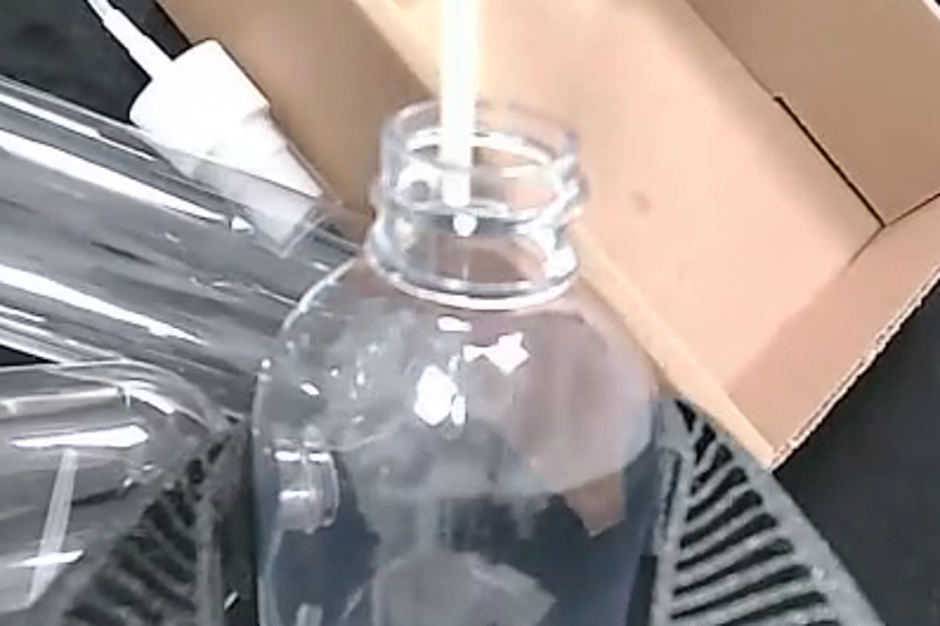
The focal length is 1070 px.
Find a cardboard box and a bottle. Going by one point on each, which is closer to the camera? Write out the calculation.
Cardboard box: pixel (797, 135), depth ≈ 31.4 cm
Bottle: pixel (457, 402), depth ≈ 11.9 cm
Comparison: 11.9 < 31.4
Answer: bottle
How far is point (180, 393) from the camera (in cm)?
18.0
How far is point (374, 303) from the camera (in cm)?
12.5
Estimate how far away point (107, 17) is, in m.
0.224
